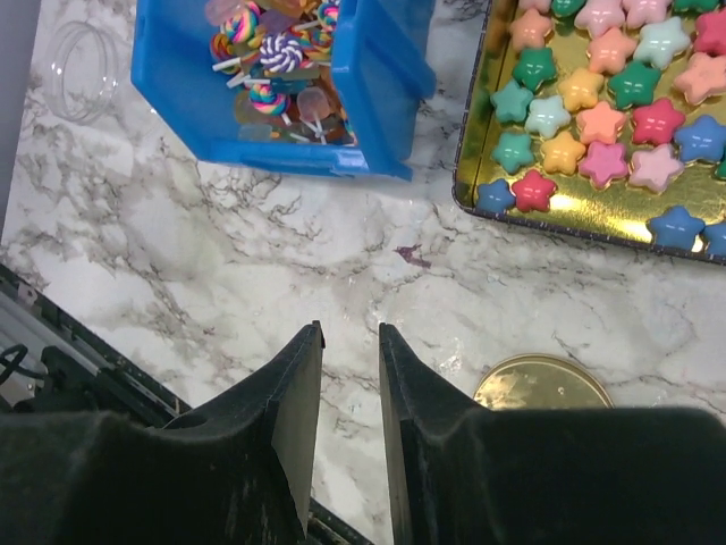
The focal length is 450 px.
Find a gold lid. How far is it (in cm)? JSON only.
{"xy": [530, 380], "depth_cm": 26.2}
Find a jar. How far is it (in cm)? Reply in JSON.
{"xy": [89, 90], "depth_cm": 46.0}
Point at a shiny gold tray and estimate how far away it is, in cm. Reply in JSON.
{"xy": [610, 215], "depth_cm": 24.6}
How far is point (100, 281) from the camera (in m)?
0.463
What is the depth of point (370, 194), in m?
0.317
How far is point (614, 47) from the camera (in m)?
0.231
